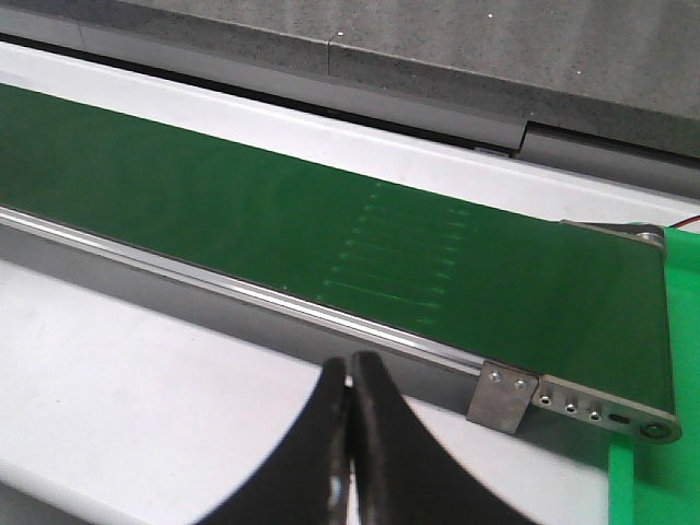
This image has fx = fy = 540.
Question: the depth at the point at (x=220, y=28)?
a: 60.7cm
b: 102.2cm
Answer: a

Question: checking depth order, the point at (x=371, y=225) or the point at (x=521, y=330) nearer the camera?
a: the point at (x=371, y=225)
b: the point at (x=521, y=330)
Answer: b

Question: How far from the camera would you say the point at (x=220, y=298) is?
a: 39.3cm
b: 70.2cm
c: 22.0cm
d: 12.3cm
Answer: a

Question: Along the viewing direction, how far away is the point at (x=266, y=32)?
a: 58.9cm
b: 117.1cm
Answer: a

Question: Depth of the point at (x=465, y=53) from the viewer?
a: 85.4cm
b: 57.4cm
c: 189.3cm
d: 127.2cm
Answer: b

